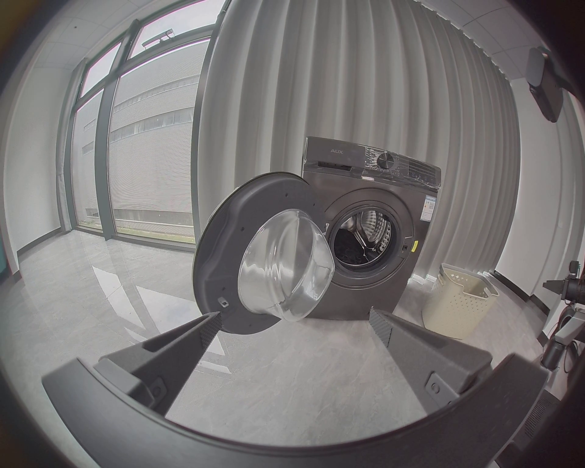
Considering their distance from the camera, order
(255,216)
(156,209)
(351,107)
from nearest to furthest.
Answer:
(255,216)
(351,107)
(156,209)

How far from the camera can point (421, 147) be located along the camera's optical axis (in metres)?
0.800

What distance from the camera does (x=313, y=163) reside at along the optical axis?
0.521 meters

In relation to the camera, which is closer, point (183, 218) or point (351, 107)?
point (351, 107)

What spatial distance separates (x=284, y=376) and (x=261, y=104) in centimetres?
134.5

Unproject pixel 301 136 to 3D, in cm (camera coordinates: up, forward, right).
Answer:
(56.1, 83.0, 5.3)

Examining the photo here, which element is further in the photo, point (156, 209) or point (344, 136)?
point (156, 209)

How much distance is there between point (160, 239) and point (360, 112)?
2046 millimetres

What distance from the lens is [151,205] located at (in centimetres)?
123.8

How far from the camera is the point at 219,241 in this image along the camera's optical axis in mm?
257

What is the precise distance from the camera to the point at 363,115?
0.805 meters

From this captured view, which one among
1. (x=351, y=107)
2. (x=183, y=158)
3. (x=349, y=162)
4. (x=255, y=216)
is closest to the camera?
(x=255, y=216)

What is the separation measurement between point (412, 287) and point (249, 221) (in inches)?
55.17

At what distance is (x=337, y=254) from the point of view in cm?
74.9

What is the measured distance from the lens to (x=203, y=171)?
0.884 m

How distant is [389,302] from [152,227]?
211.2 centimetres

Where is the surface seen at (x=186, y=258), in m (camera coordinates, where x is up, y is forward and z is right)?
(-0.213, 1.196, -0.908)

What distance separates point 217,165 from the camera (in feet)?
2.960

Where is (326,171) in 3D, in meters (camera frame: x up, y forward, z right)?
(0.220, 0.527, 0.121)

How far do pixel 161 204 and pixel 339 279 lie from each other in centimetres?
163.1

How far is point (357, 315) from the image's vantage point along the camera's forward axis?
2.460 ft

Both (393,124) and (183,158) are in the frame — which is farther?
(183,158)

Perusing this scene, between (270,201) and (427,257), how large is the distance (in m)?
1.471
